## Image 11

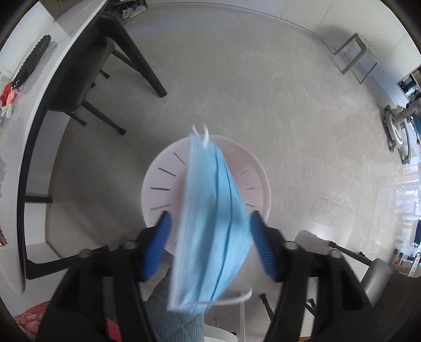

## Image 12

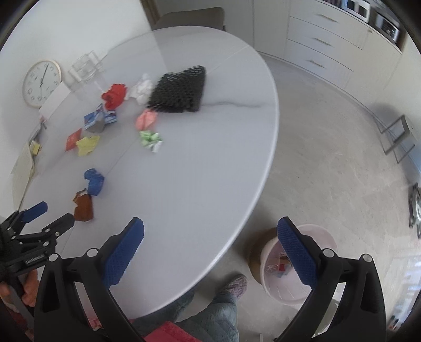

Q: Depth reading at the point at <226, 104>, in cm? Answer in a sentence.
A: The distance between the camera and the point at <226, 104> comes out to 28.8 centimeters.
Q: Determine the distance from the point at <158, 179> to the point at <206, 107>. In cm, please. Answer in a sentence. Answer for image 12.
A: As the crow flies, the point at <158, 179> to the point at <206, 107> is 16.1 centimeters.
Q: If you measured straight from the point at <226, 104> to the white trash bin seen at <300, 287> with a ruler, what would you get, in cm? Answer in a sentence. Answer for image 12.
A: Taking depth into account, the point at <226, 104> and the white trash bin seen at <300, 287> are 59.0 centimeters apart.
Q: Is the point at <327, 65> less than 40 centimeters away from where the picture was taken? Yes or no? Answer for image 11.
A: No
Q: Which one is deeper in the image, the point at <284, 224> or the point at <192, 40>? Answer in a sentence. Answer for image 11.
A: Comparing the point at <284, 224> and the point at <192, 40>, the more distant object is the point at <192, 40>.
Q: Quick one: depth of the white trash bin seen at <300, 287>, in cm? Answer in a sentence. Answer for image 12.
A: Looking through the camera, the white trash bin seen at <300, 287> is about 38.1 centimeters away.
